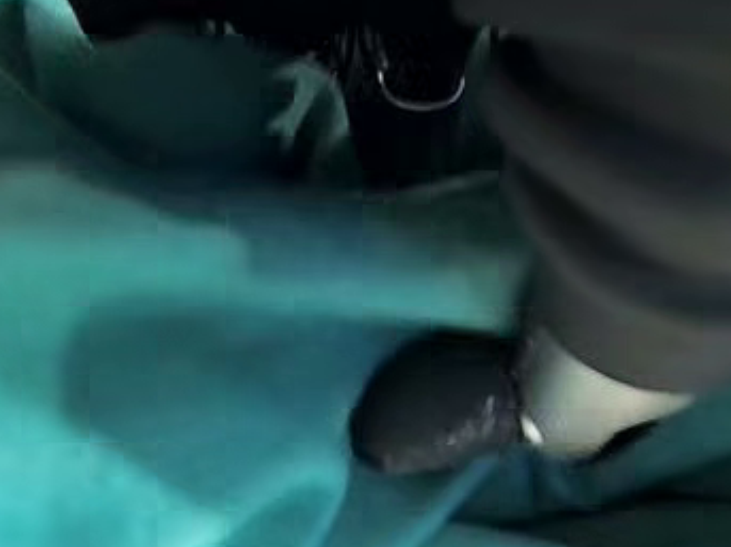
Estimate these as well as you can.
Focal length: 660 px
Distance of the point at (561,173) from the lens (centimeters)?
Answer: 6.3 cm.
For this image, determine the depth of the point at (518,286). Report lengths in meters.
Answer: 0.081 m.
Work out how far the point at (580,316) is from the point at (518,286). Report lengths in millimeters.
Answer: 11 mm.
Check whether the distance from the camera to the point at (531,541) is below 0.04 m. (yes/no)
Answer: No.
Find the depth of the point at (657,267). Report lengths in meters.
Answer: 0.064 m.
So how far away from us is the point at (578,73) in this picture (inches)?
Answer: 2.4 in.
